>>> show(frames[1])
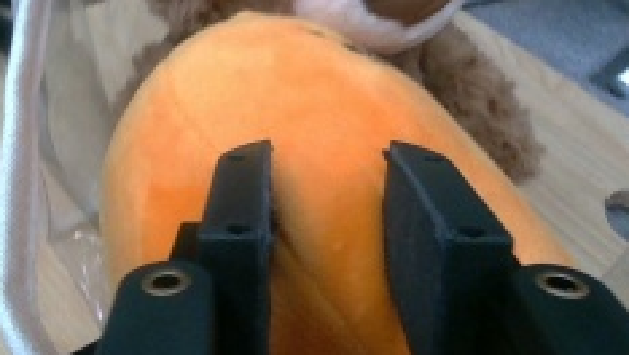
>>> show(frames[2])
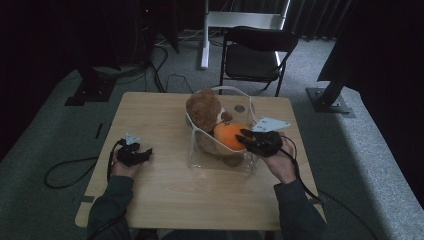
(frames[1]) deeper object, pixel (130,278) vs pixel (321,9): pixel (321,9)
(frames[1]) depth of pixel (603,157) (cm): 43
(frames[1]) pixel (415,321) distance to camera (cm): 9
